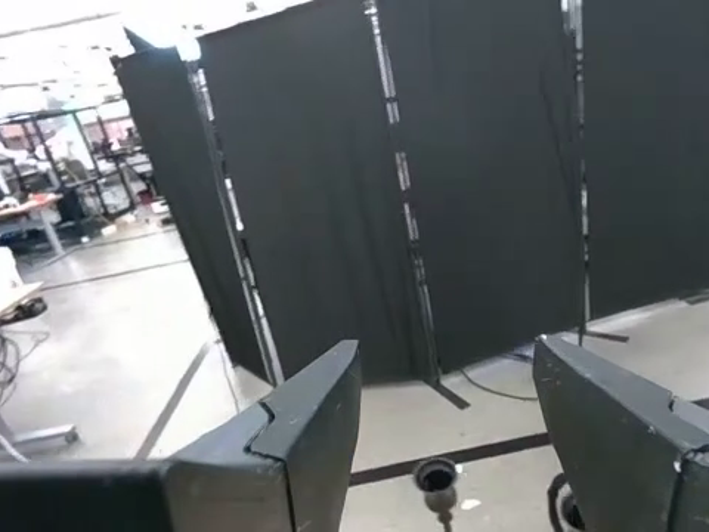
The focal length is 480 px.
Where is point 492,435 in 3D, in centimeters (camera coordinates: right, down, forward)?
(64.3, 78.6, 215.5)

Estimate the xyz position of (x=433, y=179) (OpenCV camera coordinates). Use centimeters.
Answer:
(37.2, -40.1, 220.4)

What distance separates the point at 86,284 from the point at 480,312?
4598mm

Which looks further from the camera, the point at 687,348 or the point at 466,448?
the point at 687,348

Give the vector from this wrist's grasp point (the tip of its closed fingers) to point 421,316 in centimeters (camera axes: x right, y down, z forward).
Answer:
(33.3, 24.5, 235.5)

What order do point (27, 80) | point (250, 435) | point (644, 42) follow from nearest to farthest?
point (250, 435), point (644, 42), point (27, 80)

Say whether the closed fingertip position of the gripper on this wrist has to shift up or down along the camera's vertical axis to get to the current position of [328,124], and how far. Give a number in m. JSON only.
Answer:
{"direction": "up", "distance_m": 0.645}

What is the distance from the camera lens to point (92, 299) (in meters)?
5.01

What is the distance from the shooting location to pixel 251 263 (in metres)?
2.51

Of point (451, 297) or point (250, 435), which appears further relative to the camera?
point (451, 297)

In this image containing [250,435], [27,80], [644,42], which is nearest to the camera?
[250,435]

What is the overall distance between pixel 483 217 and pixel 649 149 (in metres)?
0.93

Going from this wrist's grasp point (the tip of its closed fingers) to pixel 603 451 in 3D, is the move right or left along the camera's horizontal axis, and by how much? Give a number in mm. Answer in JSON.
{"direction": "right", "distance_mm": 19}

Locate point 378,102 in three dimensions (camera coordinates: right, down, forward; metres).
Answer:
(0.110, -0.705, 2.069)

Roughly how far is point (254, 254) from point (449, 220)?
99.5 cm

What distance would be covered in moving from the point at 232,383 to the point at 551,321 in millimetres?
1935

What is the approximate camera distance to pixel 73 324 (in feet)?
14.59

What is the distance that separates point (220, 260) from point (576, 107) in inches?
77.14

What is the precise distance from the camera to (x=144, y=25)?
7.744ft

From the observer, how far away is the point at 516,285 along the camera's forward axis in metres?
2.46

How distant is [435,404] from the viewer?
8.042 ft

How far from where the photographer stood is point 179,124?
2.38 metres

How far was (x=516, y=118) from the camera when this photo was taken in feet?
7.00

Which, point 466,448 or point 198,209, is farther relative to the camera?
point 198,209

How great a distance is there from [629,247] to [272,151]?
1941mm

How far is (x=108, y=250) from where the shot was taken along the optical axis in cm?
604.1

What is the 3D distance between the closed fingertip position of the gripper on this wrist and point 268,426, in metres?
0.05
